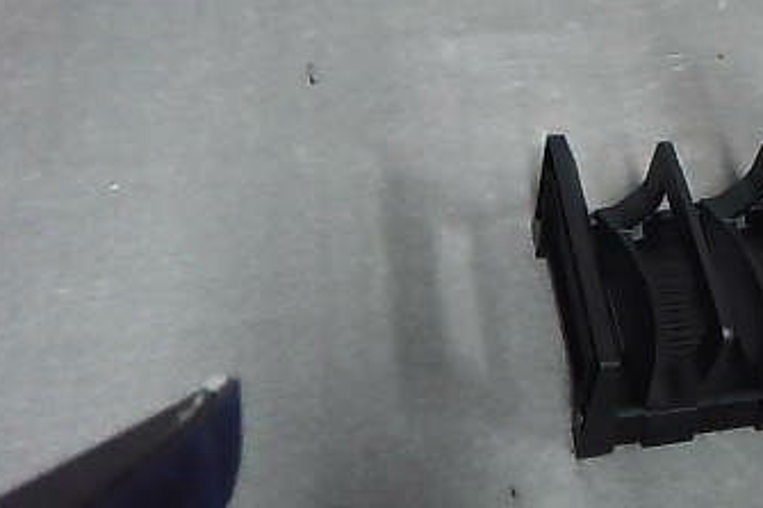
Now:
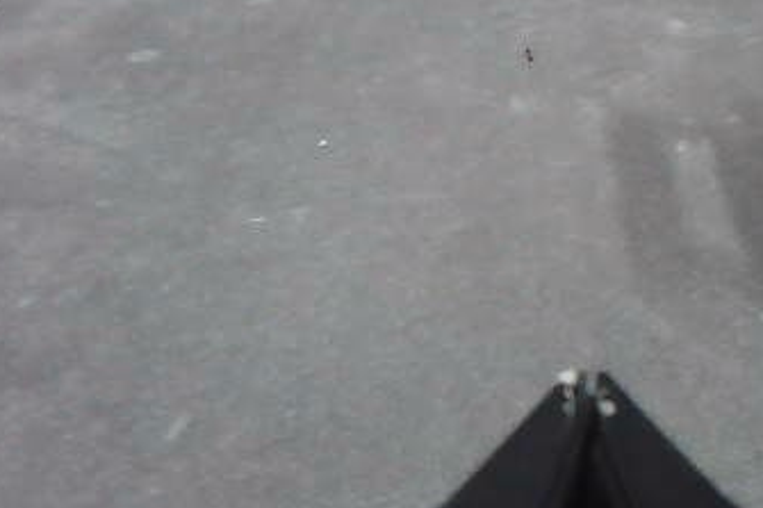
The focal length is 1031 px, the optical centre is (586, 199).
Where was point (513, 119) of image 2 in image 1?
[297, 171]
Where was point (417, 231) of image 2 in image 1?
[216, 318]
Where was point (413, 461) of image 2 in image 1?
out of view
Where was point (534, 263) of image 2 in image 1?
[318, 367]
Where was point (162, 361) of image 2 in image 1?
[2, 466]
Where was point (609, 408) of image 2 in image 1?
on the gripper
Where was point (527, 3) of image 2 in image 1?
out of view
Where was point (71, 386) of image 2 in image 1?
out of view
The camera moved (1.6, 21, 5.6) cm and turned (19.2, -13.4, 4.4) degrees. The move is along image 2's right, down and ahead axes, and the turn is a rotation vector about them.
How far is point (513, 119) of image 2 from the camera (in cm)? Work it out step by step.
Match in image 1: (297, 171)
Lens distortion: small
With the camera's turn undone = (297, 171) rotated by (-19.2, 13.4, -4.4) degrees = (551, 536)
Disparity in y = 536 - 119 = 417 px
Pixels from centre = 536 - 199 = 337 px
Depth = (focal length * move down - pixels from centre * move ahead) / disparity = (1031 * 21 - 337 * 5.6) / 417 = (21651 - 1887.2) / 417 = 19763.8 / 417 = 47.4 cm
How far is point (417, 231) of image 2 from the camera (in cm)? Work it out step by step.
Match in image 1: (216, 318)
Lens distortion: small
With the camera's turn undone = (216, 318) rotated by (-19.2, 13.4, -4.4) degrees = (474, 702)
Disparity in y = 702 - 231 = 471 px
Pixels from centre = 702 - 199 = 503 px
Depth = (focal length * move down - pixels from centre * move ahead) / disparity = (1031 * 21 - 503 * 5.6) / 471 = (21651 - 2816.8) / 471 = 18834.2 / 471 = 40.0 cm
